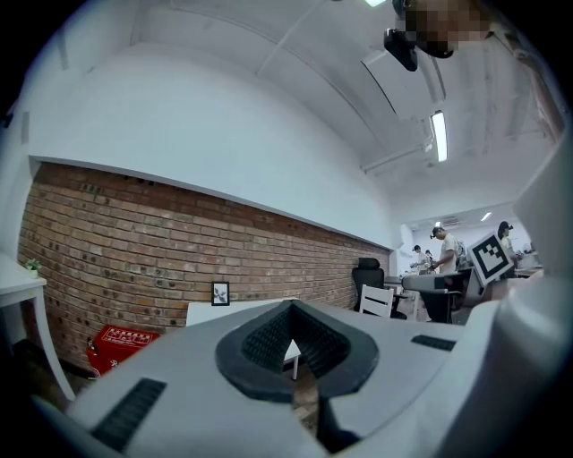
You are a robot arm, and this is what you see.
Find the distance between the spot at pixel (301,230) and the camera. (Unit: meters) Round it. 1.27 m.
Now find how far the spot at pixel (301,230) is from the spot at pixel (252,182). (Unit: meters) Round it. 0.63 m.
How much distance lies between the spot at pixel (403,224) and the spot at pixel (339,135), point to point? (Unit: meters) Round it. 2.68 m.
